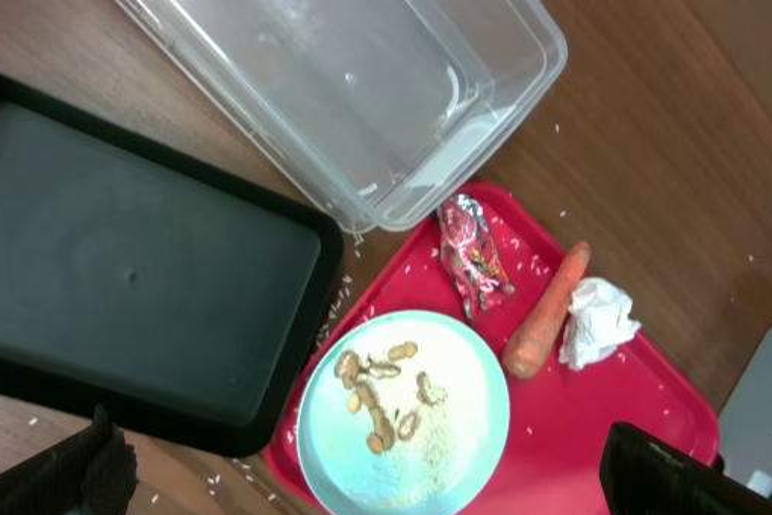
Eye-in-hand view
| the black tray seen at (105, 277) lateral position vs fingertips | left 19 centimeters |
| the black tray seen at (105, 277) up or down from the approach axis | down |
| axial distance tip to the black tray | 24 centimeters |
